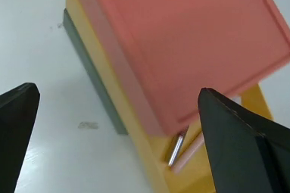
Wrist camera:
Question: Relative to where the hand is now, is the pink pencil at column 188, row 154 left or right?
a) left
b) right
Answer: b

Question: How far is it, along the gripper's heading, from the fingertips to the pink pencil at column 188, row 154?
a) 7.5 cm
b) 5.3 cm
Answer: a

